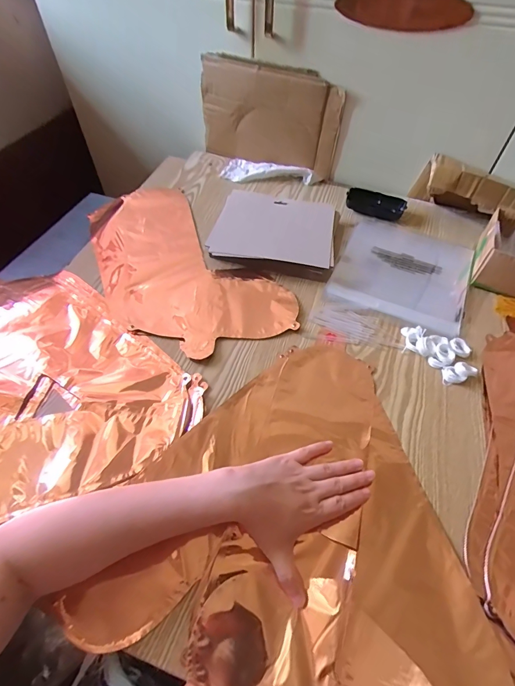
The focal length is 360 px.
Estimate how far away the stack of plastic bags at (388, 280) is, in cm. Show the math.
Edges: (334, 267), (464, 310)
Actual span ≈ 22.6 cm
Span in pixels = √((464 − 334)² + (310 − 267)²) = 137 px
Distance from the camera = focal length × actual span / span in pixels = 360 × 22.6 / 137 = 59.4 cm
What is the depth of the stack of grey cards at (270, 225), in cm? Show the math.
Edges: (206, 241), (333, 255)
Actual span ≈ 22.4 cm
Span in pixels = √((333 − 206)² + (255 − 241)²) = 128 px
Distance from the camera = focal length × actual span / span in pixels = 360 × 22.4 / 128 = 63.0 cm
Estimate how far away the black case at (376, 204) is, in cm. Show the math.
Edges: (346, 197), (403, 212)
Actual span ≈ 11.4 cm
Span in pixels = √((403 − 346)² + (212 − 197)²) = 59 px
Distance from the camera = focal length × actual span / span in pixels = 360 × 11.4 / 59 = 69.6 cm
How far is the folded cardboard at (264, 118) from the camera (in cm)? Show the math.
Edges: (202, 105), (339, 131)
Actual span ≈ 27.8 cm
Span in pixels = √((339 − 202)² + (131 − 105)²) = 139 px
Distance from the camera = focal length × actual span / span in pixels = 360 × 27.8 / 139 = 72.0 cm
